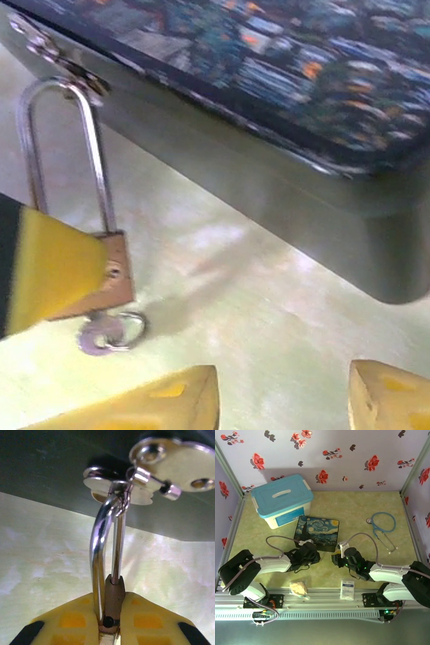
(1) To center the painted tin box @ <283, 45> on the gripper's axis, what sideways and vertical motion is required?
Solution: For a straight-on approach to the painted tin box @ <283, 45>, shift the end effector 0.000 m right and 0.061 m up.
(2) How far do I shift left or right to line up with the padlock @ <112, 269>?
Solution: The left-right offset of the padlock @ <112, 269> with respect to the end effector is 0.057 m left.
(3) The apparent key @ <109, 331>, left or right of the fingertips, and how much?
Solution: The lateral move that lines the hand up with the apparent key @ <109, 331> is 0.062 m left.
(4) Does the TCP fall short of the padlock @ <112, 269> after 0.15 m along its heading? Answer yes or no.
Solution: No.
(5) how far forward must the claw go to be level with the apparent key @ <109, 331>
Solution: The axial distance from the jaws to the apparent key @ <109, 331> is 0.066 m.
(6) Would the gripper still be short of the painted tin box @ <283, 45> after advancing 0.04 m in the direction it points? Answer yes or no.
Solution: No.
